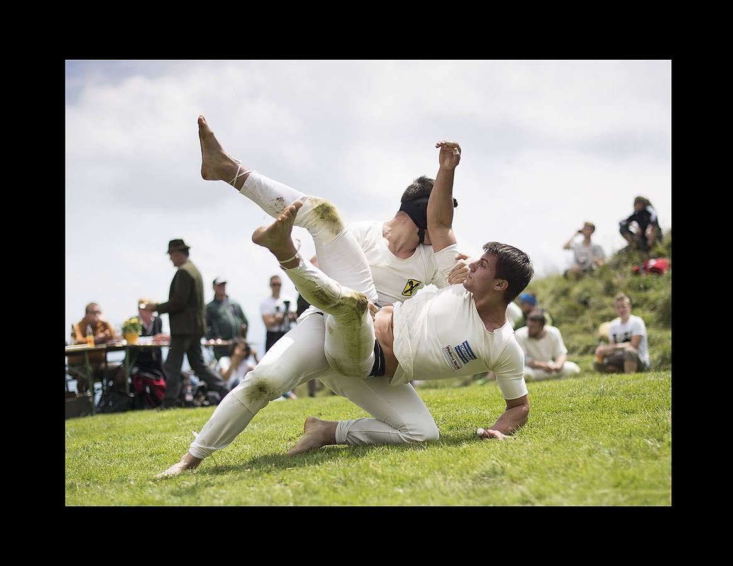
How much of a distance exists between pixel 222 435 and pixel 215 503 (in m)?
0.92

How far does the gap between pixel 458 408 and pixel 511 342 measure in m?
2.17

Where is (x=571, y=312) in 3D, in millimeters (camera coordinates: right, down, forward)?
(4541, 648, 15664)

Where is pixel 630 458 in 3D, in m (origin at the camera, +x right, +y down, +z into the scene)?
(1.42, 0.94, 3.79)

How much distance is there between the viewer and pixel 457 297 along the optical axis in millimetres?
4746

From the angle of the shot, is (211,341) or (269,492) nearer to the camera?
(269,492)

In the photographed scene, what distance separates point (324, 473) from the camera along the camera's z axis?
4043 mm

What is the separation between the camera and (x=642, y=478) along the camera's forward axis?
3.43 metres

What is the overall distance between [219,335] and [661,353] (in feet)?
25.8

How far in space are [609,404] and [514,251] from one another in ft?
6.16

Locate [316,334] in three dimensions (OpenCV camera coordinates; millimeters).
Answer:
(-331, 337, 4656)

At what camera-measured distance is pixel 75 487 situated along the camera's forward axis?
445 centimetres

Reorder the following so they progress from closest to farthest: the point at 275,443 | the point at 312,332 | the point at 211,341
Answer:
the point at 312,332, the point at 275,443, the point at 211,341

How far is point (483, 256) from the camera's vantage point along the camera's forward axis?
4.75 m

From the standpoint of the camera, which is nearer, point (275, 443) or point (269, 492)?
point (269, 492)

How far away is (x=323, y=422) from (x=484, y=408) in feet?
6.16

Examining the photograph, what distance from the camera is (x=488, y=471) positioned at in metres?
3.73

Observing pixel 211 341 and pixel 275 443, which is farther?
pixel 211 341

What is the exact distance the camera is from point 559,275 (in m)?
17.5

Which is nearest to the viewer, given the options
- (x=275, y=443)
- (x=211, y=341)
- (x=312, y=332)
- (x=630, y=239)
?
(x=312, y=332)

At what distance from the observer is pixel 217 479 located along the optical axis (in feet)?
13.7

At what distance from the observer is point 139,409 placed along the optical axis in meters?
11.6

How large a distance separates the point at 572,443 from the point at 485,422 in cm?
145
